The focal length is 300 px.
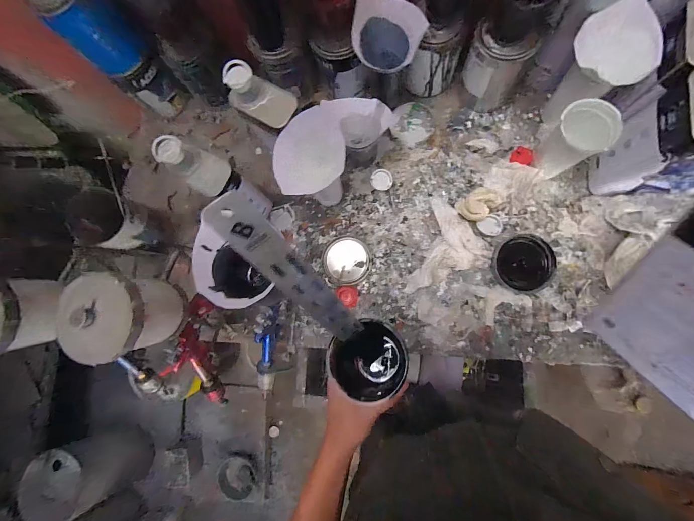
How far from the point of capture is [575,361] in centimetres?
54.6

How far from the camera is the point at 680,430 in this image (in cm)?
132.8

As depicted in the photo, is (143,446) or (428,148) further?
(143,446)

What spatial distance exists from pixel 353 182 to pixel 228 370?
115.9 cm

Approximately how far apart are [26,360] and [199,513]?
3.445 feet

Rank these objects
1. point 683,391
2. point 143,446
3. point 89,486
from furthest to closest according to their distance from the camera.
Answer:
point 143,446
point 89,486
point 683,391

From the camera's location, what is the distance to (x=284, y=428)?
1502 mm

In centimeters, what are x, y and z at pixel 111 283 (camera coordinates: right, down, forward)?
(-26.5, 2.6, 34.2)

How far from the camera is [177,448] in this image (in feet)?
4.696

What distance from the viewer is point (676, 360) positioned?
0.355 m

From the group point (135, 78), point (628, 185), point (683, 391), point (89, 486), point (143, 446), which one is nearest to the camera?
point (683, 391)

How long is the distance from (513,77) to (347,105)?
0.985 feet

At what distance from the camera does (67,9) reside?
47.9 centimetres

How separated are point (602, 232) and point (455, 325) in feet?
1.044

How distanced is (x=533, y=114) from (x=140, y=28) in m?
0.761

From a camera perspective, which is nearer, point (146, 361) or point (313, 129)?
point (313, 129)

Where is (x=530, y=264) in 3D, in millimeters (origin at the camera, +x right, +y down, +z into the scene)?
(332, 7, 546)

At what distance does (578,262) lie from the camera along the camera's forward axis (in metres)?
0.556

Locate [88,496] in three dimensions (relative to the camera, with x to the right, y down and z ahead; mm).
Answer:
(-1001, 913, 1175)

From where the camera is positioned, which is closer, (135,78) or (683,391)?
(683,391)

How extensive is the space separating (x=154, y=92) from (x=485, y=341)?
2.759 ft

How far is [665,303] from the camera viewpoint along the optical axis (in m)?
0.336

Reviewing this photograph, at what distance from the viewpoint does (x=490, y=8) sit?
1.610ft
